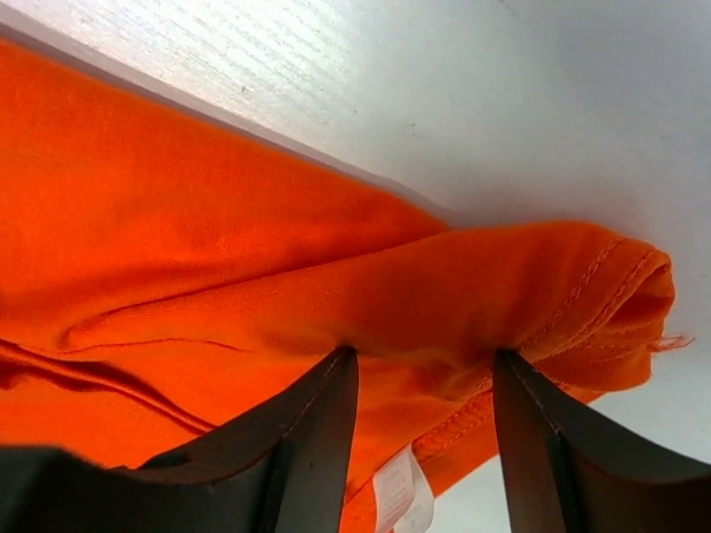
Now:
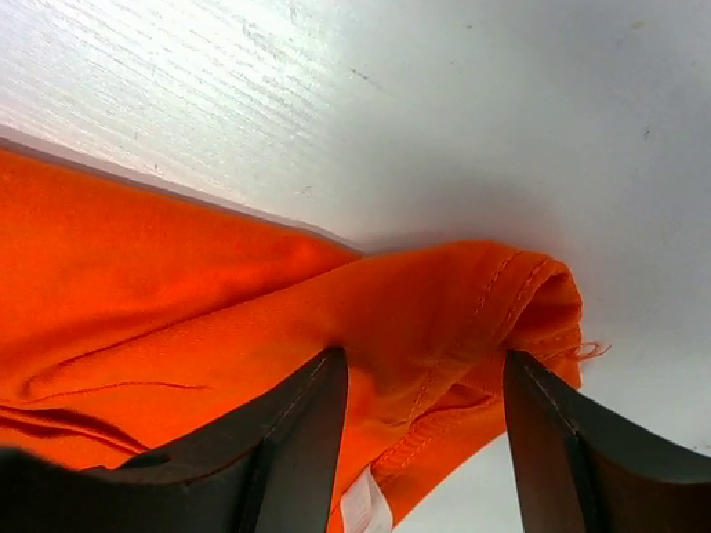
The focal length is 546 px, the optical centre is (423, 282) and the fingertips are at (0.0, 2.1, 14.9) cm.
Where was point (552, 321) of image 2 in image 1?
[642, 312]
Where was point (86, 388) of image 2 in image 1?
[129, 342]
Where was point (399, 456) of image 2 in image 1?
[443, 436]
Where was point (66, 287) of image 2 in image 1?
[120, 230]
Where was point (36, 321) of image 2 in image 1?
[80, 265]
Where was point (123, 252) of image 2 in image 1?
[189, 195]
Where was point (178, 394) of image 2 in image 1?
[229, 356]
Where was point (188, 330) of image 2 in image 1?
[247, 290]
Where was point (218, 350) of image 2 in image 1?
[277, 314]
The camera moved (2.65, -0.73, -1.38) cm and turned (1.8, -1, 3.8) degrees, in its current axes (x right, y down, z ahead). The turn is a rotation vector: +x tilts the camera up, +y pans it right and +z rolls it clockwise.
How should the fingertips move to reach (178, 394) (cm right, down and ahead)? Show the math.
Match in image 1: (229, 356)
Lens distortion: small
With the camera's turn undone = (229, 356) rotated by (-1.8, 1, -3.8) degrees = (245, 385)
Shift in x = 245 − 178 = 67 px
Pixels from centre = 245 − 423 = -178 px
Depth = (focal length × move right − pixels from centre × move ahead) ÷ shift = (546 × 2.65 − (-178) × (-1.38)) ÷ 67 = (1446.9 − 245.64) ÷ 67 = 1201.26 ÷ 67 = 17.9 cm
Right of the camera = (x − centre x) × depth ÷ focal length = (178 − 423) × 17.9 ÷ 546 = -8.0 cm
Down from the camera = (y − centre y) × depth ÷ focal length = (394 − 282) × 17.9 ÷ 546 = 3.7 cm
Offset = (right, down, depth) − fingertips = (-8.0, 3.7, 17.9) − (0.0, 2.1, 14.9) = (-8.0, 1.6, 3.0) cm
Is that point where the fingertips would close? no
